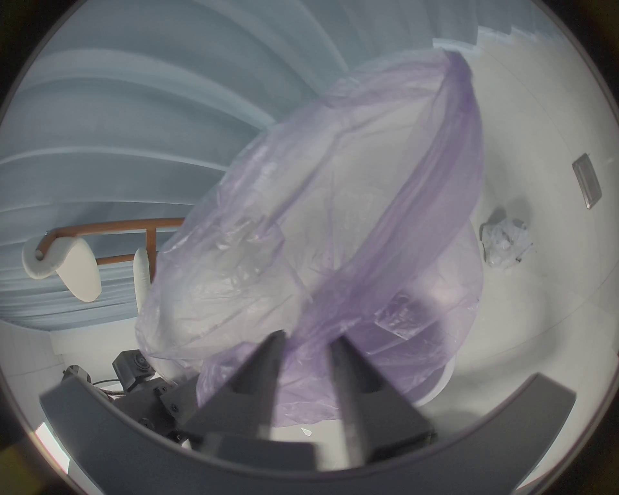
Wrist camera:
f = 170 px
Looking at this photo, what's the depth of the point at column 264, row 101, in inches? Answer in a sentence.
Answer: The camera sees the point at column 264, row 101 at a depth of 11.2in.
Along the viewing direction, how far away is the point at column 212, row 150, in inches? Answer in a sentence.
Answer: From where the picture was taken, the point at column 212, row 150 is about 14.4in away.
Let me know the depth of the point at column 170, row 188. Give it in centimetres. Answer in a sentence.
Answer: The z-distance from the camera to the point at column 170, row 188 is 40.7cm.
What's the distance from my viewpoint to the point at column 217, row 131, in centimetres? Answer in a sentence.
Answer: The point at column 217, row 131 is at a depth of 35.0cm.
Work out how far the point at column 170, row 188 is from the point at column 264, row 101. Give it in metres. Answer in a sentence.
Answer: The distance of the point at column 170, row 188 from the point at column 264, row 101 is about 0.378m.
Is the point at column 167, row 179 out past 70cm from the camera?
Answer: No
